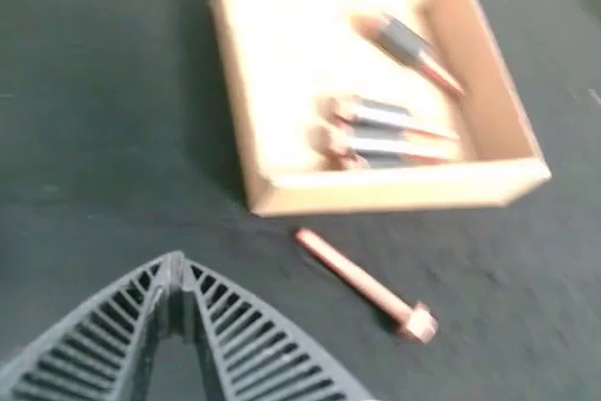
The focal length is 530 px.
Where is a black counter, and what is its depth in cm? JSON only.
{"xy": [16, 87], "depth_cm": 26.9}
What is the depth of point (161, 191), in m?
0.257
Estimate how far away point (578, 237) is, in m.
0.288
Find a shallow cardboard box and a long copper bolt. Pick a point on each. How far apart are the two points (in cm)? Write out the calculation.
Shallow cardboard box: at (389, 191), depth ≈ 25.9 cm
Long copper bolt: at (360, 283), depth ≈ 25.4 cm
Difference across the image ≈ 4.7 cm
Depth difference = 25.9 - 25.4 = 0.5 cm
Straight-line distance = sqrt(difference across the image^2 + depth difference^2) = sqrt(4.7^2 + 0.5^2) = 4.7 cm
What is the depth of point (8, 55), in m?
0.276
